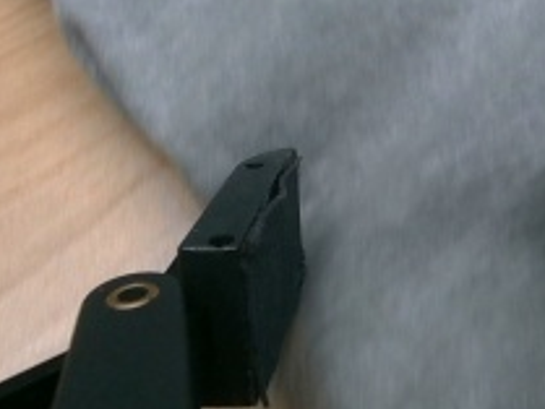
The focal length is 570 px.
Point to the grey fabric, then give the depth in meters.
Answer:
[431,227], 0.092 meters

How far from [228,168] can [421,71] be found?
0.041 meters

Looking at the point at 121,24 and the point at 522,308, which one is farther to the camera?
the point at 121,24

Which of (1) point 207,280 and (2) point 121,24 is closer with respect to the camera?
(1) point 207,280

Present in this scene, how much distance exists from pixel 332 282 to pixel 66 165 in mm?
69

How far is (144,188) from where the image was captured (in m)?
0.125

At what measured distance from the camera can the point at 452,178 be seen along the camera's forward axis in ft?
0.310

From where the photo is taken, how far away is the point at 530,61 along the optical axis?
104mm

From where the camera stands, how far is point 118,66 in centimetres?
11.3

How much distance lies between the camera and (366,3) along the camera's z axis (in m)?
0.111

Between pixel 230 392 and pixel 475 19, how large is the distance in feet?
0.277

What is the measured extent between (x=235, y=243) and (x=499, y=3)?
8.0 cm

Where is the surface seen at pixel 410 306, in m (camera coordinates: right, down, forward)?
(0.022, 0.016, 0.089)

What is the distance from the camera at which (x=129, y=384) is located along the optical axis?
0.194 ft

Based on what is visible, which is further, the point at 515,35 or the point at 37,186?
the point at 37,186

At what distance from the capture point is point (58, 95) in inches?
5.46

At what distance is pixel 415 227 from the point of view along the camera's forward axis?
0.093m

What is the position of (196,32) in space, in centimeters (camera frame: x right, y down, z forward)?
(-1.4, -3.4, 11.4)
